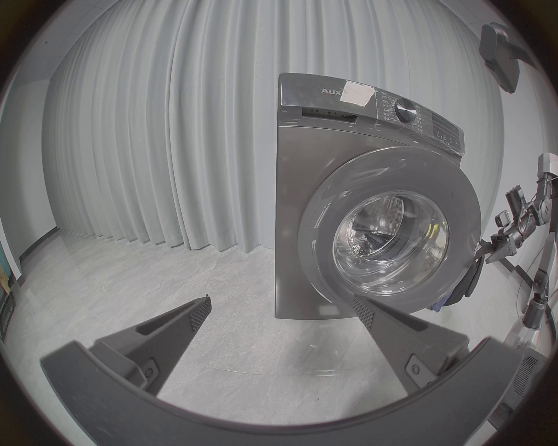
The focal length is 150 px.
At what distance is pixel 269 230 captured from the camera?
0.969m

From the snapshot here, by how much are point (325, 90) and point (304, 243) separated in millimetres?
354

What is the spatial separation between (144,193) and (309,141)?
3.828ft

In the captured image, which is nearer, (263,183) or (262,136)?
(262,136)

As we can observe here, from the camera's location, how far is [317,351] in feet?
1.547

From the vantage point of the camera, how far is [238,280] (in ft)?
2.667

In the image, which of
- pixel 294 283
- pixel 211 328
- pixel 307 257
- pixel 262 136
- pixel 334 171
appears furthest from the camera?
pixel 262 136

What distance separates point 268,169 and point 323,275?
0.620m

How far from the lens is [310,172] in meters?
0.327

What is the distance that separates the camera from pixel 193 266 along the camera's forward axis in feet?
2.886

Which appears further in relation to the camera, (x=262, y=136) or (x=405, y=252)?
(x=262, y=136)

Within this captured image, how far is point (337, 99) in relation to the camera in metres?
0.245

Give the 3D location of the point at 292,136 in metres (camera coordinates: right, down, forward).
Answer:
(0.028, -0.181, 0.293)

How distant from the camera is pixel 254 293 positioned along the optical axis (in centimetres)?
73.5

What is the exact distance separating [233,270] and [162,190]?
706 mm

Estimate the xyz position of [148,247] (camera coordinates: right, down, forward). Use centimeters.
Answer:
(-108.6, 20.9, 101.0)

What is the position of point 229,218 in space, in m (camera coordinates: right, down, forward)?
(-0.334, -0.030, 0.992)

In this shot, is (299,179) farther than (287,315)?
No

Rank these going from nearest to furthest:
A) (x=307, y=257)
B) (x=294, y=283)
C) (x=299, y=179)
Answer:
(x=299, y=179)
(x=307, y=257)
(x=294, y=283)

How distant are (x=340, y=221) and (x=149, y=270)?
1155 millimetres

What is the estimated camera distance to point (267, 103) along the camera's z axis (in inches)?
25.79

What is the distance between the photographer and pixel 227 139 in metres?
0.755

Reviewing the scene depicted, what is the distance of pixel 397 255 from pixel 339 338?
1.348 feet
